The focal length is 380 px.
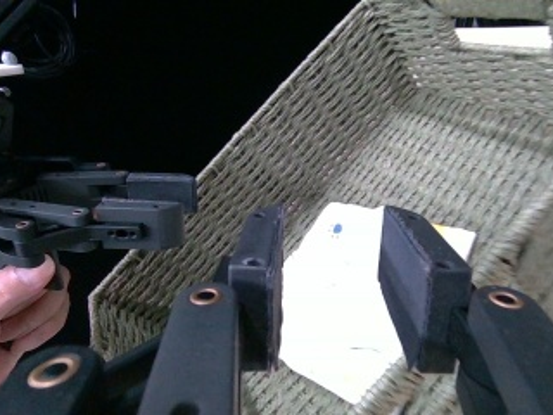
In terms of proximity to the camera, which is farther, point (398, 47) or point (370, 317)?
point (398, 47)

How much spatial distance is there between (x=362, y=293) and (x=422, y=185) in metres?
0.112

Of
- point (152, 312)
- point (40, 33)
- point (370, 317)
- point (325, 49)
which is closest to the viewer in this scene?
point (370, 317)

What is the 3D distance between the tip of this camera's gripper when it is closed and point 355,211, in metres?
0.241

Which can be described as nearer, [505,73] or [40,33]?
[505,73]

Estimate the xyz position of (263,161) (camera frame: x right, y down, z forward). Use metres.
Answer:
(-0.012, -0.044, 0.364)

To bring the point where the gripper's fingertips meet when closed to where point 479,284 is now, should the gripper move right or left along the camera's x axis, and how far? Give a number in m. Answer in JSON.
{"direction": "right", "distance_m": 0.063}

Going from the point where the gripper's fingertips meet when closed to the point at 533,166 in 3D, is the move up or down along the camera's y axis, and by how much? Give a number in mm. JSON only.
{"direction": "up", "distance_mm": 37}

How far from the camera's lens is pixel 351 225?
1.108 feet

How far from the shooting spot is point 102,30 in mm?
793

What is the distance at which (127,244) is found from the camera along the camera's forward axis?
0.642 ft

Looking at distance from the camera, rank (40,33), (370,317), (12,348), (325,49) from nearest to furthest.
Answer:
(12,348) < (370,317) < (325,49) < (40,33)

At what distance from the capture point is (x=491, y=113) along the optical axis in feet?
1.056

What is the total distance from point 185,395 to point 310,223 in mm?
349

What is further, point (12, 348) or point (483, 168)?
point (483, 168)

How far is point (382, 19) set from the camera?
347 millimetres

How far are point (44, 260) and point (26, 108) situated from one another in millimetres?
778

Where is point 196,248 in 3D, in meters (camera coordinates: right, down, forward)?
(-0.077, 0.039, 0.368)

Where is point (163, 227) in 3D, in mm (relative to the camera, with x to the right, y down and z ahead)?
(-57, 10, 193)

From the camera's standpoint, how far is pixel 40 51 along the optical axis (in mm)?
766

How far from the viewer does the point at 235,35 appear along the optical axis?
2.981 feet

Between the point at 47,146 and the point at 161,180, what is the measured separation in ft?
2.537

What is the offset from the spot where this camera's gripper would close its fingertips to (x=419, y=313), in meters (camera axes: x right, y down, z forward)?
(0.016, 0.016, -0.034)

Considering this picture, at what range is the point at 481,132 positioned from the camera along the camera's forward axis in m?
0.319

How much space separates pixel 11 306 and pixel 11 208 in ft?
0.189

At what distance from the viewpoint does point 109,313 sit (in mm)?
341

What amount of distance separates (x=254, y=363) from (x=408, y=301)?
0.036 metres
